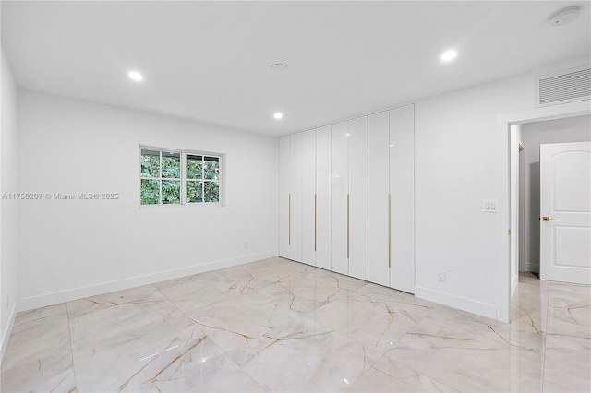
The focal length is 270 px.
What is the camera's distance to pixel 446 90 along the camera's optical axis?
304cm

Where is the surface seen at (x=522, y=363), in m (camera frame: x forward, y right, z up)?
(2.05, 1.72, -1.26)

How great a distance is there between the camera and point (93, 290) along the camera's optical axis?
3.41 metres

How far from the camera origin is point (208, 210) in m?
4.53

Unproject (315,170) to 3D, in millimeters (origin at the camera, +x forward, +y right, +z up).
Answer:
(4766, 350, 464)

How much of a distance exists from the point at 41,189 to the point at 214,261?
2448mm

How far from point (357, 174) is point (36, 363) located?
3.90m

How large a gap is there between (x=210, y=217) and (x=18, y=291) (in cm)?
235

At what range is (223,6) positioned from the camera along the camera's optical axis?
171 cm

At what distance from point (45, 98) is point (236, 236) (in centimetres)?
316

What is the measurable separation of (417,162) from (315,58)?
188cm

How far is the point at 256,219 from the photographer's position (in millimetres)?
5199

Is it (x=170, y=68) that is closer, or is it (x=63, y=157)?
(x=170, y=68)

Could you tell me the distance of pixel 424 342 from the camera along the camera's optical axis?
233cm

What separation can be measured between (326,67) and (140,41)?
1538 mm

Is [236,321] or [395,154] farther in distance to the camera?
[395,154]

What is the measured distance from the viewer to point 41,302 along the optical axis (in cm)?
308

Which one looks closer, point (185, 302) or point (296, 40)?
point (296, 40)

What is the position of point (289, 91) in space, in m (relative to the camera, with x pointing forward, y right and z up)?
(3.10, -0.07, 1.20)

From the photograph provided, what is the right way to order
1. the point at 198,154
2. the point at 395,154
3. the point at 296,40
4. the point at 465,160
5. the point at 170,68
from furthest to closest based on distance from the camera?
the point at 198,154, the point at 395,154, the point at 465,160, the point at 170,68, the point at 296,40

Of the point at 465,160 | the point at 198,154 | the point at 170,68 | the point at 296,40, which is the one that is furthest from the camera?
the point at 198,154

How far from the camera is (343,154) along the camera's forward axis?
430 cm

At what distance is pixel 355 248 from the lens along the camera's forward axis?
413 centimetres
